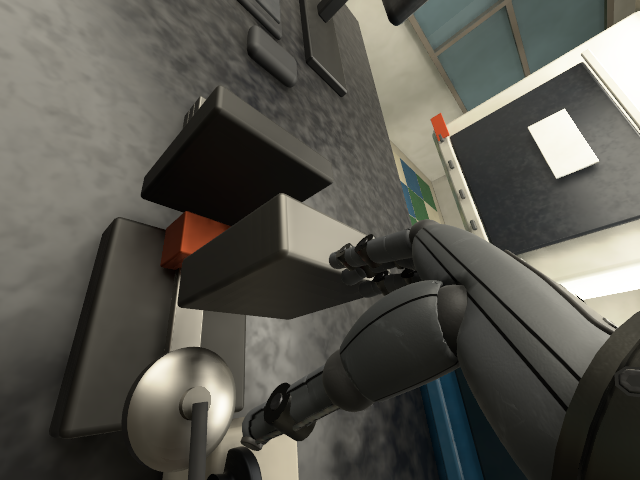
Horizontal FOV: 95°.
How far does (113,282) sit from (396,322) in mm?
369

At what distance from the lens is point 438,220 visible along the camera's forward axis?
5212mm

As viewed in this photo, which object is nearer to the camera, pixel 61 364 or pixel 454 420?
pixel 61 364

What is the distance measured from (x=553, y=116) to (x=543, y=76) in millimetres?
515

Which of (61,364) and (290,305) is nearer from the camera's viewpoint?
(290,305)

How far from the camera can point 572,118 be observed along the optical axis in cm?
197.8

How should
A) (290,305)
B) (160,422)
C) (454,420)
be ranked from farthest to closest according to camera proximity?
(454,420) → (290,305) → (160,422)

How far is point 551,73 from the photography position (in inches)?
87.78

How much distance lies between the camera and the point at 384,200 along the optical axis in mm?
1230

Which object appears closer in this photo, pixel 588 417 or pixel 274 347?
pixel 588 417

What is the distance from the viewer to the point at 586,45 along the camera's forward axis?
212.1cm

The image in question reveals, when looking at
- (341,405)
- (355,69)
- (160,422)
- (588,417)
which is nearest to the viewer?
(588,417)

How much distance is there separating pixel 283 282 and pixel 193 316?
0.696 feet

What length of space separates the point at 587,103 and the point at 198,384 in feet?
8.996

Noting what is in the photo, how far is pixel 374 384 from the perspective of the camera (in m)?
0.080

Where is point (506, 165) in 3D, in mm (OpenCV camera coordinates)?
(1399, -559, 2182)

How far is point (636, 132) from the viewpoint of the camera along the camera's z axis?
1.738m

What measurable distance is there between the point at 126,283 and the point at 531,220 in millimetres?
2339

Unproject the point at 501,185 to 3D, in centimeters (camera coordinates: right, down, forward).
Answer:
(135.2, -40.6, 216.7)

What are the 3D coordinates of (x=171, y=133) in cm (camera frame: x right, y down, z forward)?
(-27.9, -20.0, 54.6)

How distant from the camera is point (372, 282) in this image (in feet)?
0.601

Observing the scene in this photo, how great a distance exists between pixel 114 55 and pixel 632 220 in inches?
95.76

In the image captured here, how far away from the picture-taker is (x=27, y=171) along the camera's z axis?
36.4cm
